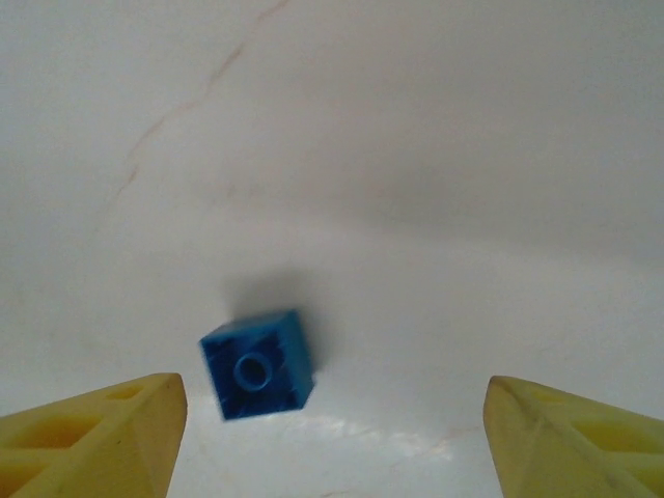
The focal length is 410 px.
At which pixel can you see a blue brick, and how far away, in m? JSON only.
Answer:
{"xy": [256, 365], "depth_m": 0.148}

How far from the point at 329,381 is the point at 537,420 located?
10.0 centimetres

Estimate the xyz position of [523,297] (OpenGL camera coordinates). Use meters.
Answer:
(0.069, -0.017, -0.145)

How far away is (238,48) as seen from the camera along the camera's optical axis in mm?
153

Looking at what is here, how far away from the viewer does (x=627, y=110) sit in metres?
0.13

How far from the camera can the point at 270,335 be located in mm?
145

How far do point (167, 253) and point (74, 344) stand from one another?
6.6cm

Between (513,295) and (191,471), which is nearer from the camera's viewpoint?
(513,295)

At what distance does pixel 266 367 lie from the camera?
145mm

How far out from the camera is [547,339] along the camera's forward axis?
0.476 feet

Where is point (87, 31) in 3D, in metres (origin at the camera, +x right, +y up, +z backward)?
(-0.098, 0.088, -0.164)

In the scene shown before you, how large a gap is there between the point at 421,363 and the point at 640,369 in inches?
2.94

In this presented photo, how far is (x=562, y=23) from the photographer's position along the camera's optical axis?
132mm

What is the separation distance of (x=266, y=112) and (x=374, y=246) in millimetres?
65

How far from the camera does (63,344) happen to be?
0.607ft

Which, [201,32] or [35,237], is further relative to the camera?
[35,237]

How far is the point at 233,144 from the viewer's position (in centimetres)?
15.8

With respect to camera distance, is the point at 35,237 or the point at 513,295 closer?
the point at 513,295
